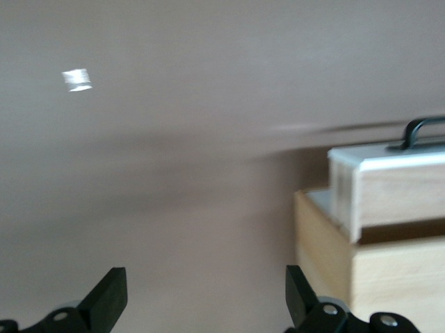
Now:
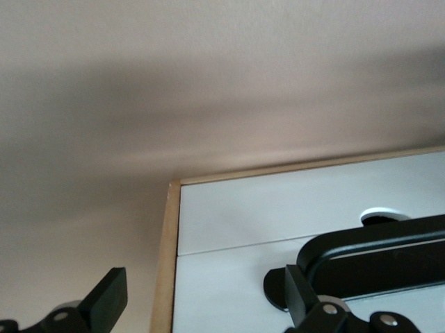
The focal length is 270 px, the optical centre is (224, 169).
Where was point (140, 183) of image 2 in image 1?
[278, 188]
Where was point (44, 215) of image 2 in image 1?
[218, 207]
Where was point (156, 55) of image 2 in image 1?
[299, 116]
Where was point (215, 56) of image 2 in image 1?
[329, 117]
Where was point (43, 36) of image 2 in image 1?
[247, 108]
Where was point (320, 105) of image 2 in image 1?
[385, 143]
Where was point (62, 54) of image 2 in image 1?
[254, 116]
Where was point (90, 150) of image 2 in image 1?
[255, 167]
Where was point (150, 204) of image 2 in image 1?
[281, 202]
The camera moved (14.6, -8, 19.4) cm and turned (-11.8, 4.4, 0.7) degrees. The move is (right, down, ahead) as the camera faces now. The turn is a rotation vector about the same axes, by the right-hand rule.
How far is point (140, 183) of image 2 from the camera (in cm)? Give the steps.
Match in image 1: (278, 188)
Lens distortion: small
Without the rotation = (278, 188) rotated by (11.8, -4.4, -0.7) degrees = (257, 132)
Disparity in x = 257 - 140 = 117 px
Pixels from centre = 257 - 224 = 33 px
Depth = (focal length * move right - pixels from centre * move ahead) / disparity = (270 * 14.6 - 33 * 19.4) / 117 = (3942 - 640.2) / 117 = 3301.8 / 117 = 28.2 cm
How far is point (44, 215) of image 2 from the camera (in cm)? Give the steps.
Match in image 1: (218, 207)
Lens distortion: small
Without the rotation = (218, 207) rotated by (11.8, -4.4, -0.7) degrees = (197, 151)
Disparity in x = 197 - 44 = 153 px
Pixels from centre = 197 - 224 = -27 px
Depth = (focal length * move right - pixels from centre * move ahead) / disparity = (270 * 14.6 - (-27) * 19.4) / 153 = (3942 - (-523.8)) / 153 = 4465.8 / 153 = 29.2 cm
